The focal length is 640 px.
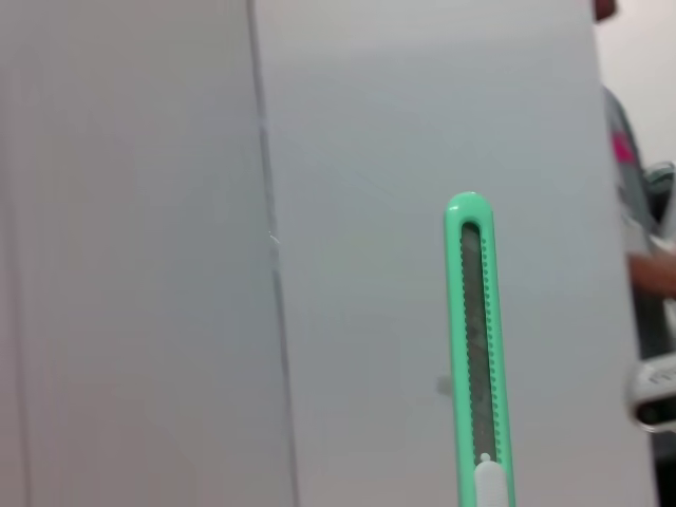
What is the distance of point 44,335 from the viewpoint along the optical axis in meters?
0.446

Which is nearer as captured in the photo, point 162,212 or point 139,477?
point 139,477

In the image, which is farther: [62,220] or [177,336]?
[177,336]

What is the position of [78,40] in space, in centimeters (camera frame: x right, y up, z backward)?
(-20.2, 17.3, -52.1)

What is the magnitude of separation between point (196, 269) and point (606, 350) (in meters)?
0.449

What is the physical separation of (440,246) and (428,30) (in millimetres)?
269

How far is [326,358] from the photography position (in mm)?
787

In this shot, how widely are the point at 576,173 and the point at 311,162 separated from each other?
1.034ft

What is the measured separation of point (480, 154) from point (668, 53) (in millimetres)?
2077

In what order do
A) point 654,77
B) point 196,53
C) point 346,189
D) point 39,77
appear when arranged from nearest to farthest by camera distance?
point 39,77 → point 196,53 → point 346,189 → point 654,77

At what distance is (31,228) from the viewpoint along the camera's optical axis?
0.447m

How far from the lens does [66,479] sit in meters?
0.446

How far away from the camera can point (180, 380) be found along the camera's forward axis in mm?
588

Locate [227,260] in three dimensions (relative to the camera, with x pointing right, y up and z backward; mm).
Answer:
(-113, -5, -704)

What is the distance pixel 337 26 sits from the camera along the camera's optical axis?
0.827 meters

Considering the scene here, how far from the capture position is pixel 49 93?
1.580 feet

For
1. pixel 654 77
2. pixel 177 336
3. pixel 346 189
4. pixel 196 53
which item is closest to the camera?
pixel 177 336

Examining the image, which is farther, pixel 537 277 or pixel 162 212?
pixel 537 277

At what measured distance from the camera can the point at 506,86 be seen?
763mm

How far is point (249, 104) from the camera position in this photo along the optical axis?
0.815 metres

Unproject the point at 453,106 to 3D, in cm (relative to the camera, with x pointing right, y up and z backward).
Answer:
(14.8, 18.1, -77.7)

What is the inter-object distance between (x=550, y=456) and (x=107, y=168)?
548mm

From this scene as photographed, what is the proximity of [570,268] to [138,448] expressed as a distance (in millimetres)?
491
